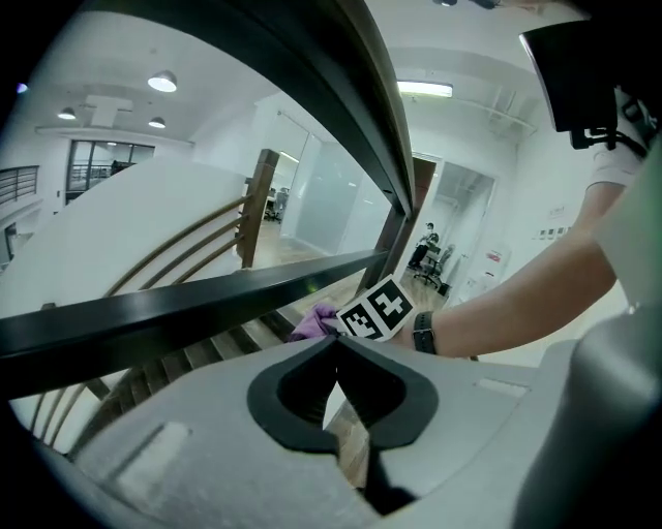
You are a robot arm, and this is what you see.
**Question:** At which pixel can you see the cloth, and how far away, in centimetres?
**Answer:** 314,321, 35 centimeters

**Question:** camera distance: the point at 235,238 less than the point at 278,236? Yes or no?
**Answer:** yes

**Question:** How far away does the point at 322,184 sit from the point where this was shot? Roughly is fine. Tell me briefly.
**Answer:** Roughly 316 centimeters.

